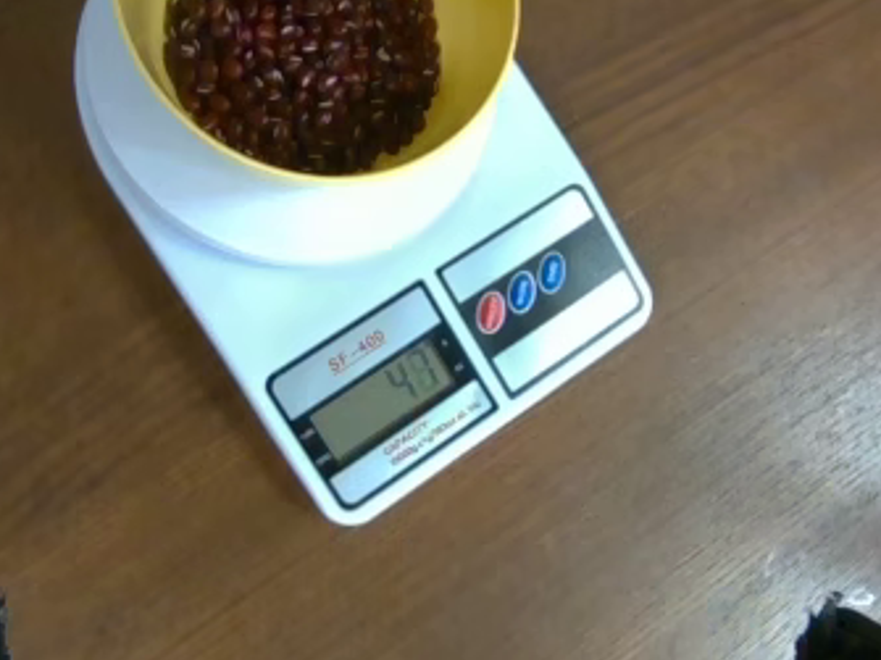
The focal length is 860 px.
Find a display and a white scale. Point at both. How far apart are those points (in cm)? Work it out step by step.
Display: at (398, 387), depth ≈ 30.7 cm
White scale: at (403, 308), depth ≈ 30.8 cm
Offset in the image plane ≈ 2.8 cm
Depth offset = 30.8 - 30.7 = 0.1 cm
Total distance = sqrt(offset in the image plane^2 + depth offset^2) = sqrt(2.8^2 + 0.1^2) = 2.8 cm
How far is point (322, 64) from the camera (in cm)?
28.0
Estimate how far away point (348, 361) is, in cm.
30.2
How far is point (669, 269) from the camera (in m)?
0.36
